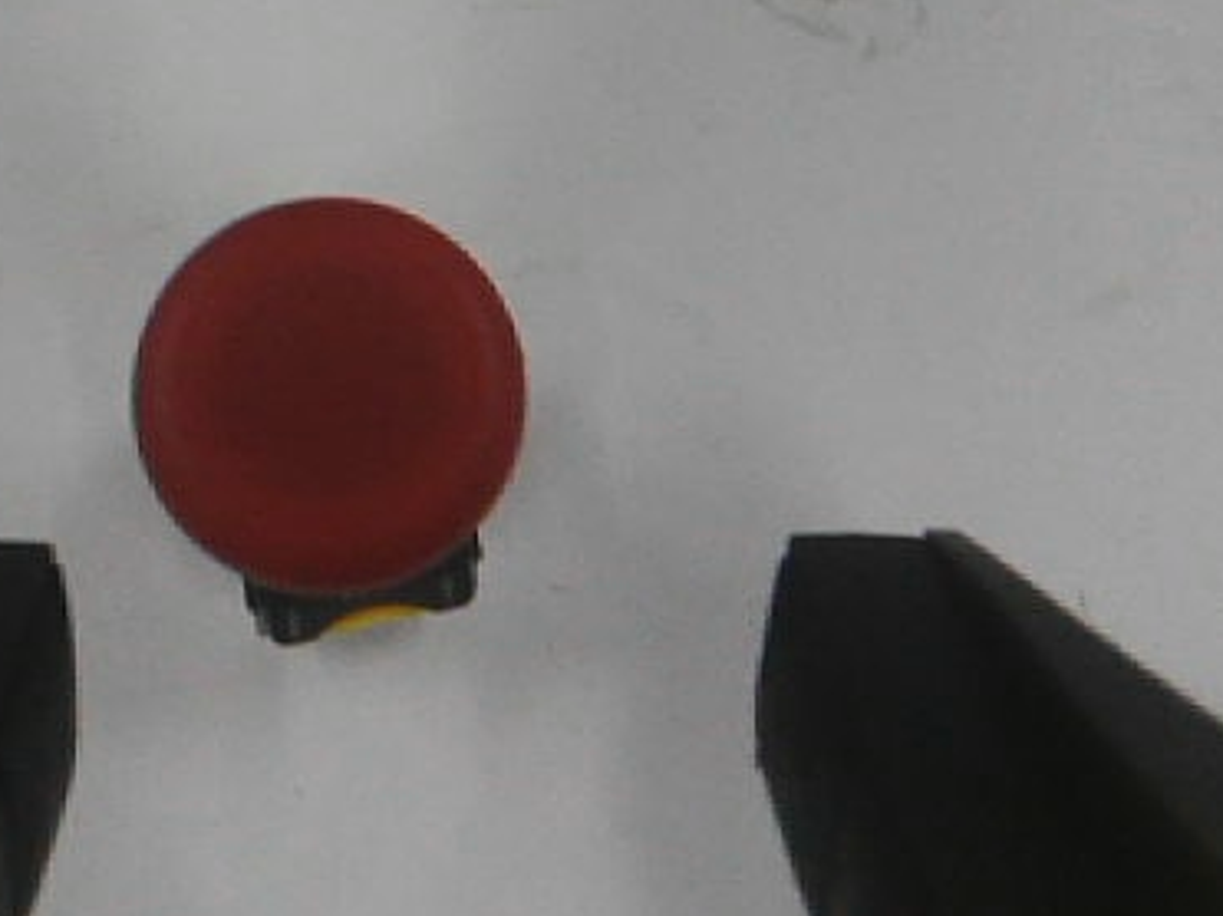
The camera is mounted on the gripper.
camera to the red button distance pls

0.162 m

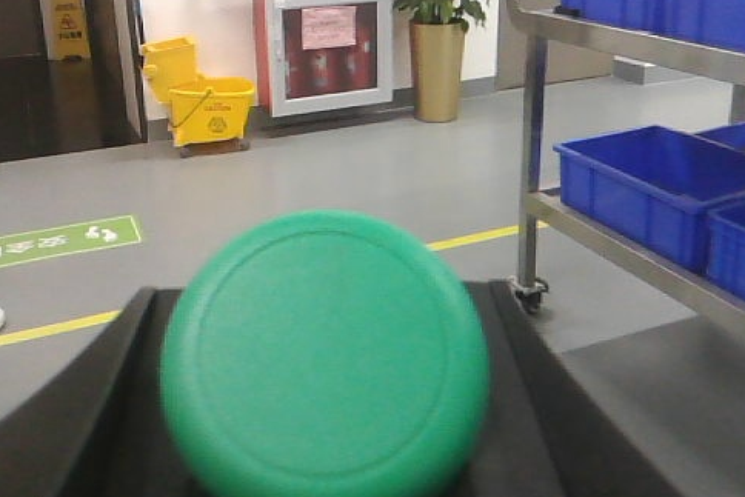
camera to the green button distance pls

0.083 m

